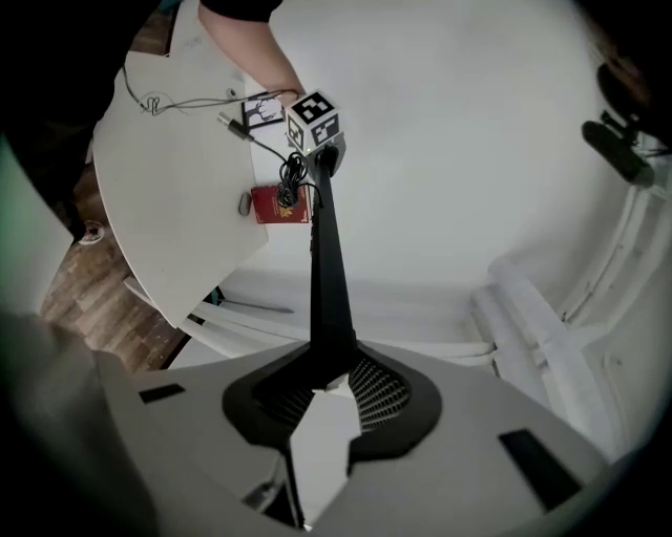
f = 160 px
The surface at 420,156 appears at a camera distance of 48cm.
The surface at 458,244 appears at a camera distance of 64cm.
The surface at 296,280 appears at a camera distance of 96cm.
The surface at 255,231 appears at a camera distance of 70cm.
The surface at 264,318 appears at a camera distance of 108cm.
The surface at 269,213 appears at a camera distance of 67cm.
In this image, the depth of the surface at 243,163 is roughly 55cm.
